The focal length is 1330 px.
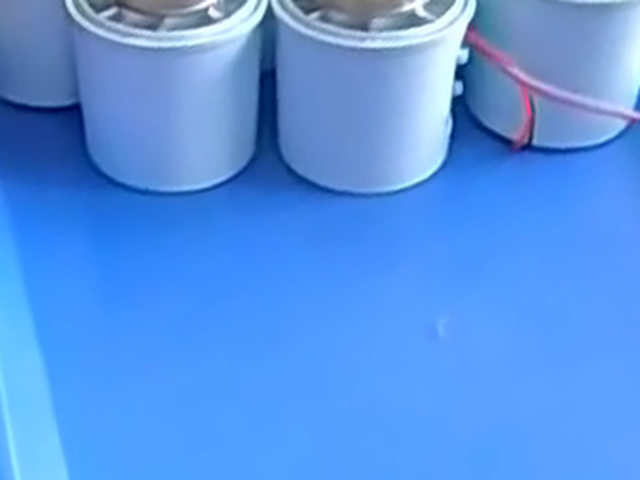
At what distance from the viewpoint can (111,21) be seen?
1.162 feet

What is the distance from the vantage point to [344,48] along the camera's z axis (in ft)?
1.153

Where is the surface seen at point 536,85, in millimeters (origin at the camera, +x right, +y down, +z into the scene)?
(61, -44, 382)

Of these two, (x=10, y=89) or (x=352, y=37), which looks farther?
(x=10, y=89)

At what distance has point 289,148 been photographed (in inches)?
15.05

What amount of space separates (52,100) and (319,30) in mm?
93

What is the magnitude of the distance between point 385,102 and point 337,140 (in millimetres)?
20

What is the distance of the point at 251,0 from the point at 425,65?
0.050 meters

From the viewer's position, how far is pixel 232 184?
1.266ft

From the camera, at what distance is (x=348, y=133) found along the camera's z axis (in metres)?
0.371

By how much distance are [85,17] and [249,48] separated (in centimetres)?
4.5

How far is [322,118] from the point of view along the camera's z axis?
1.219 feet

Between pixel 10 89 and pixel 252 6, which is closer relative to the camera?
pixel 252 6

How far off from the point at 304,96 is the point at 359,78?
0.020 m

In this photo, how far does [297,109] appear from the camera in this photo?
1.228ft

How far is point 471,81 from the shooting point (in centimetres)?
39.1

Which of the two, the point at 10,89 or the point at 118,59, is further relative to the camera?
the point at 10,89

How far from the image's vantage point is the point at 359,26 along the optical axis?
1.157 feet

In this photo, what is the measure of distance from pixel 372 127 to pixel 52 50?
0.098 m

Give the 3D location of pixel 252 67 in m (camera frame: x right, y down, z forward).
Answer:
(-0.018, -0.047, 0.364)

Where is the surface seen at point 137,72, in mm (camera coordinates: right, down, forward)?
(-49, -45, 356)
